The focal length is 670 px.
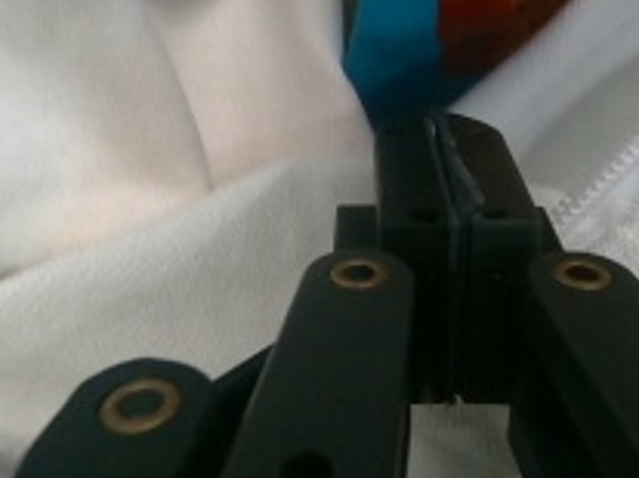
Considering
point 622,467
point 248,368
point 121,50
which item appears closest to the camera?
point 622,467

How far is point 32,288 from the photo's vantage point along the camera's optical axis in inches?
4.70

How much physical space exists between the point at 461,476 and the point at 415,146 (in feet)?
0.166

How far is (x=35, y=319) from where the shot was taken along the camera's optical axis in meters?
0.119

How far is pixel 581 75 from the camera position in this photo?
116 millimetres

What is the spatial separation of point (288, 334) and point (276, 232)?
0.195 ft

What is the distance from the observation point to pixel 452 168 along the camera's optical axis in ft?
0.314

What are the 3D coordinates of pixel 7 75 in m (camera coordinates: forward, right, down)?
(0.154, -0.069, -0.037)

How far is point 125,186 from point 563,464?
0.108 m

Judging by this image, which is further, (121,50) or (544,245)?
(121,50)

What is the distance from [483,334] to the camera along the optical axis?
86 millimetres

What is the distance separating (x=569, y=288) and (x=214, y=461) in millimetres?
42

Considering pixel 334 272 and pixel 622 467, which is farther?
pixel 334 272

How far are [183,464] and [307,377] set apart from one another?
0.013 m

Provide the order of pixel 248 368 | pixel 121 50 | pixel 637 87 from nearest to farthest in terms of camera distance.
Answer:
pixel 248 368 → pixel 637 87 → pixel 121 50

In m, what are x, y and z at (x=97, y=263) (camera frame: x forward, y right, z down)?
(0.121, -0.038, 0.004)

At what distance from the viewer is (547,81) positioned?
0.382ft

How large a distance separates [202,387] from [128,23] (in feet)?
0.375

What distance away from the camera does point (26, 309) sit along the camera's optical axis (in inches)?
4.68

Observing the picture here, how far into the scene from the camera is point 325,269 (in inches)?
3.16

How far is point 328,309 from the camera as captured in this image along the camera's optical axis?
0.240ft

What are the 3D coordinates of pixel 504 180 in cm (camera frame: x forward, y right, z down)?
(9.1, 2.6, -0.8)

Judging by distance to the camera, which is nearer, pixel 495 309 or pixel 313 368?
pixel 313 368
